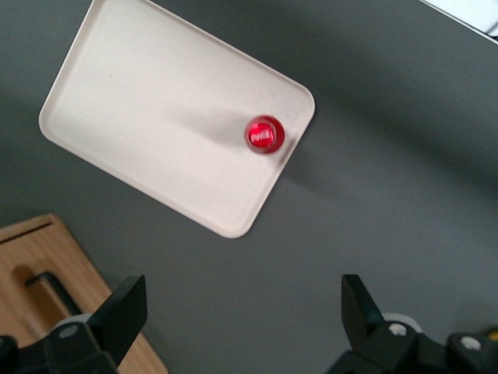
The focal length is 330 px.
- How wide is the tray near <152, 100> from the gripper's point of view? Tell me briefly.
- I'd say 270mm.
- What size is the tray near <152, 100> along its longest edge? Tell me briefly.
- I make the tray near <152, 100> about 384mm.
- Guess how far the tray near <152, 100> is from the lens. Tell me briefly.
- I'd say 523mm.
